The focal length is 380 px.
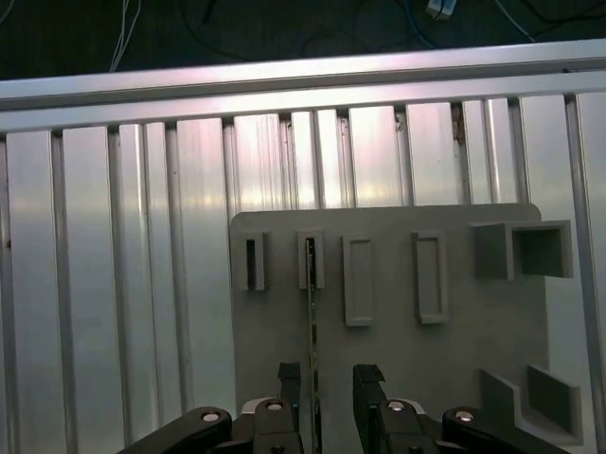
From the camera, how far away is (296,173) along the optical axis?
0.846 ft

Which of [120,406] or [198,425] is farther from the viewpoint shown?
[120,406]

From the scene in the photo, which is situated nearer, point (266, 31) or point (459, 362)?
point (459, 362)

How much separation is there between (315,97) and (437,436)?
217mm

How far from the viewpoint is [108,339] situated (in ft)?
0.83

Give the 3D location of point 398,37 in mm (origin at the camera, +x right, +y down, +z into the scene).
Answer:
(282, -570, 1085)

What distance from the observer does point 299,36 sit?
1083 millimetres

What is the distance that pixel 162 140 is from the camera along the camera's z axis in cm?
25.9

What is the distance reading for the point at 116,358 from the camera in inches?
9.92

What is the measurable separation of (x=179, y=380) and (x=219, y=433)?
171mm

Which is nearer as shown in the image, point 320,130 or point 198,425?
point 198,425

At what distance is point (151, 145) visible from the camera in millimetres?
259

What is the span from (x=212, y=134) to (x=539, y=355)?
0.864 feet

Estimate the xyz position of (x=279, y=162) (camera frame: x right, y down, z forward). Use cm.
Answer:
(-1.5, -4.8, 25.7)

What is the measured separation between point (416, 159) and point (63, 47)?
1259mm

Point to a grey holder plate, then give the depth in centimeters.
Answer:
[406, 369], 24.3 centimeters

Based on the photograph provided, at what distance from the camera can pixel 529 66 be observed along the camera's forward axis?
0.856ft

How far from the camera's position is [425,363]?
9.57 inches
